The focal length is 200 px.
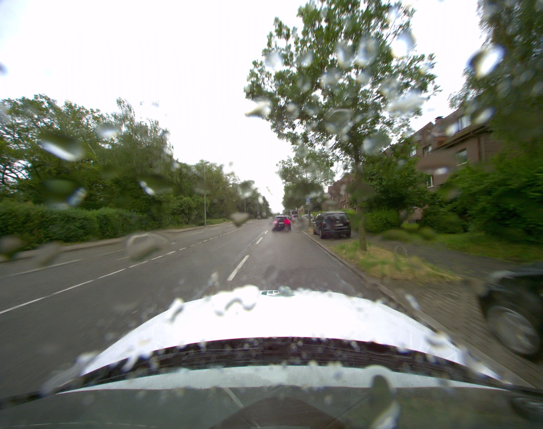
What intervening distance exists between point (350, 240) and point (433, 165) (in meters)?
13.4

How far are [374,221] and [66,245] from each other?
18.9 m

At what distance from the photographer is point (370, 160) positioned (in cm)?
785

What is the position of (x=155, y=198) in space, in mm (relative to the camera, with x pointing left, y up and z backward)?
(12328, 1449, -20822)

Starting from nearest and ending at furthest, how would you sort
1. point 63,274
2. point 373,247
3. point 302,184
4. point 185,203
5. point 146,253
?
point 63,274
point 373,247
point 146,253
point 302,184
point 185,203

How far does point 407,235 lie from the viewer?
11.2m

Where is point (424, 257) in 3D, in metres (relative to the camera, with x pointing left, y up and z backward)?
(-4.61, -1.36, -6.30)

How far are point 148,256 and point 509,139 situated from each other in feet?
43.9

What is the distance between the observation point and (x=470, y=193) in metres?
7.60

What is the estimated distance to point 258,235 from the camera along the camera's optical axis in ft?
49.7

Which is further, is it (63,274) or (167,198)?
(167,198)

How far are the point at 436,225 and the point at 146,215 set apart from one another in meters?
24.0

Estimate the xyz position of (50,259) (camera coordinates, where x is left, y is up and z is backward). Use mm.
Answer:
(9171, -1856, -8273)

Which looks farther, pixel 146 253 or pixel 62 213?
pixel 62 213

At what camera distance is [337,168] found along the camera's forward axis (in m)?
8.47

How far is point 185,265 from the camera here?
20.9ft

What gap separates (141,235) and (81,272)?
14.6m

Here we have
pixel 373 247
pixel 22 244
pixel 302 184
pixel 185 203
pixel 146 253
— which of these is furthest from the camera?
pixel 185 203

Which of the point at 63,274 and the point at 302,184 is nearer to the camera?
the point at 63,274

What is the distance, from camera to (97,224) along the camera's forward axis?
14742 mm

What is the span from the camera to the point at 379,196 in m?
12.4

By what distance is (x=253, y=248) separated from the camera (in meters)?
9.33

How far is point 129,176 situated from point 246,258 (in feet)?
65.9
